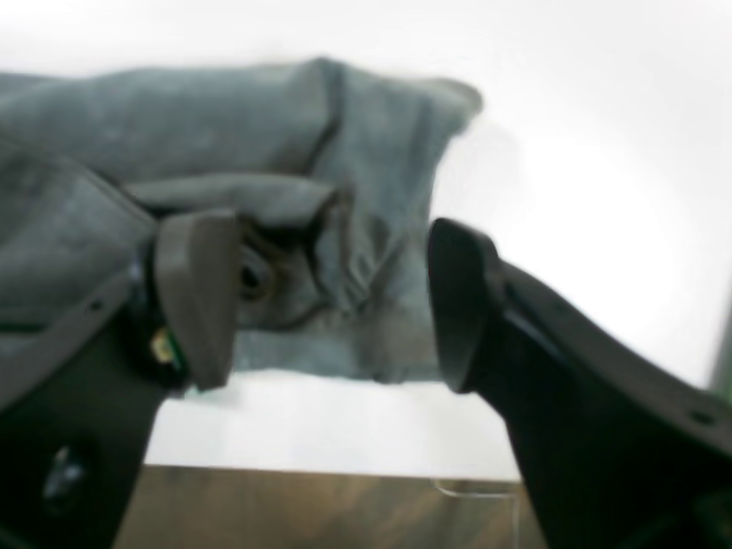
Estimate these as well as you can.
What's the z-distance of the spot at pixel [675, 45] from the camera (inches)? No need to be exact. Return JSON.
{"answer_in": 7}
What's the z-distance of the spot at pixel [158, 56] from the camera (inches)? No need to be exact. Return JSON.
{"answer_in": 6}
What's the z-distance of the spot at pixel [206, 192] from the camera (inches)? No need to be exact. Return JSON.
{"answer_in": 5}
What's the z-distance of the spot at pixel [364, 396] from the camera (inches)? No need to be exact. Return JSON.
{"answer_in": 8}
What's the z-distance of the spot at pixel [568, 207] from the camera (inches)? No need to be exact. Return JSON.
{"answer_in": 7}
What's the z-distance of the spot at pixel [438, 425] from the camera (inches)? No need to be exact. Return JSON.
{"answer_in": 8}
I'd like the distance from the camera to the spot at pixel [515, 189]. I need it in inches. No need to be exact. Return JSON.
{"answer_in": 7}
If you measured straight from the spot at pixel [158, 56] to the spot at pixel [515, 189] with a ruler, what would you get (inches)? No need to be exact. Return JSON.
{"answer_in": 6}
